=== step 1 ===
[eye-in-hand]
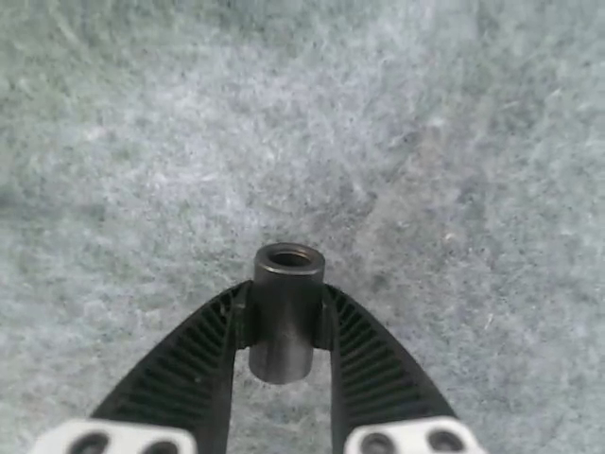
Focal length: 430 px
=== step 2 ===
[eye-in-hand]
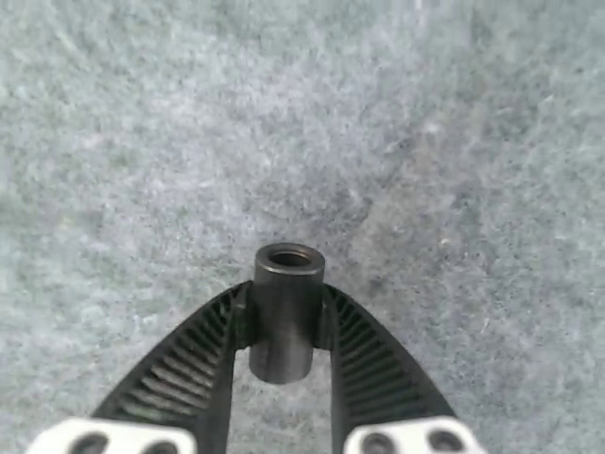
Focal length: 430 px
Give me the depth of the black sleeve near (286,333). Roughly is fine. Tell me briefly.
Maybe 114 millimetres.

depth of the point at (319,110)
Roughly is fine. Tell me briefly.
Looks like 126 millimetres.

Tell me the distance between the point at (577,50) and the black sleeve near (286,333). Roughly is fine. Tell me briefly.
118 millimetres or so.

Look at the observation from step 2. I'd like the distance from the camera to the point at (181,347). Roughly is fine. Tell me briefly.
97 millimetres.

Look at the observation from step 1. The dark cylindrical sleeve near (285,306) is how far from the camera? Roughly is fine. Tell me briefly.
Approximately 112 millimetres.

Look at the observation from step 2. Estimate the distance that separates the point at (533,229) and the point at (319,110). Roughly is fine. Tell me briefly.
About 77 millimetres, straight-line.

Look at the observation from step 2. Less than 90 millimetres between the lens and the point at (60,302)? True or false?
False.

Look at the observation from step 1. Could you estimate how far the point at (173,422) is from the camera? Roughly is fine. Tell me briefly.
About 79 millimetres.

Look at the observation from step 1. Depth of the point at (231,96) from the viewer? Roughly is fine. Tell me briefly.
Maybe 123 millimetres.

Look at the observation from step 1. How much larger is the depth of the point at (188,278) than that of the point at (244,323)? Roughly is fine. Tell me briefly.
21 millimetres, approximately.

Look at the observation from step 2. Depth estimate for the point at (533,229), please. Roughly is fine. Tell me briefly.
It's 136 millimetres away.

